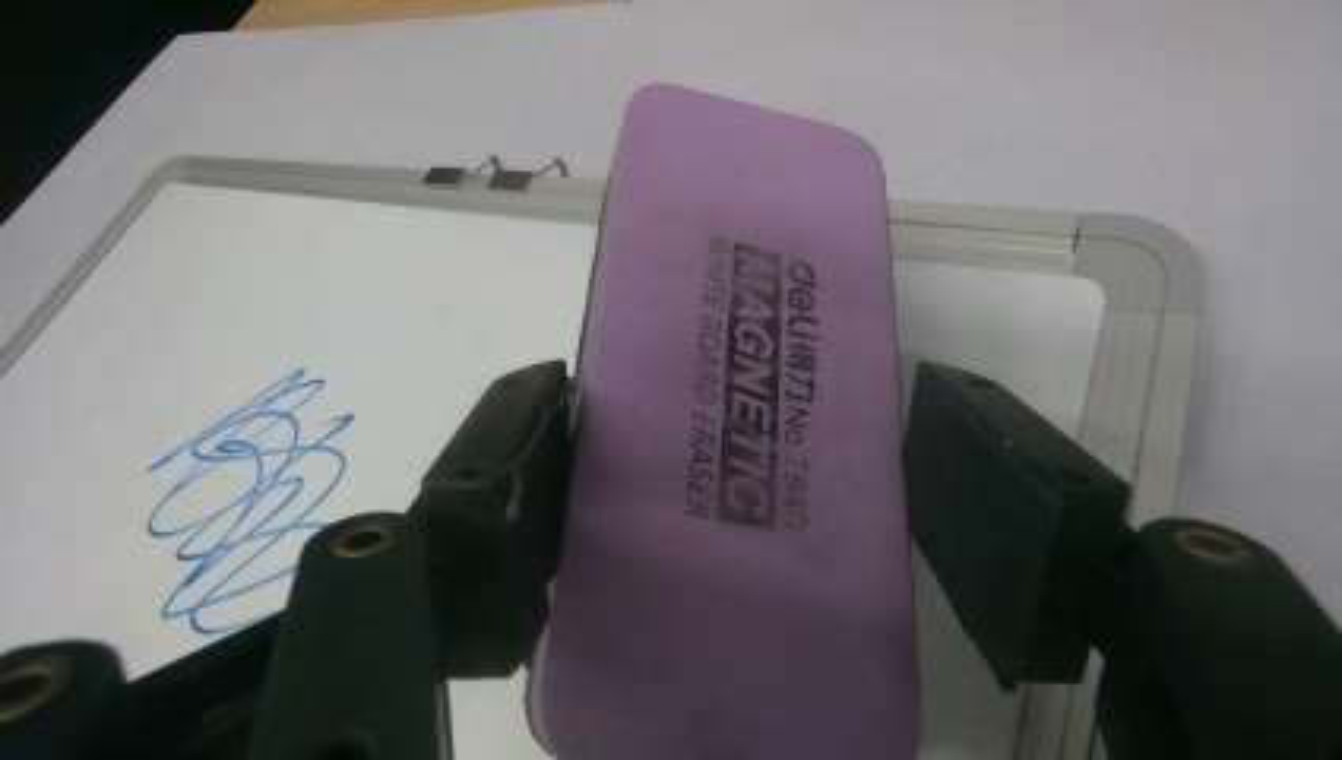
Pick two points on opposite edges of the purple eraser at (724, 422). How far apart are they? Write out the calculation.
Real span ≈ 4.4 cm
Endpoints: (577, 422), (897, 422)
Apparent span = 897 - 577 = 320 px
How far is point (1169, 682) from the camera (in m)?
0.055
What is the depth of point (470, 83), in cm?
31.1
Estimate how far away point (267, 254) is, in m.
0.282
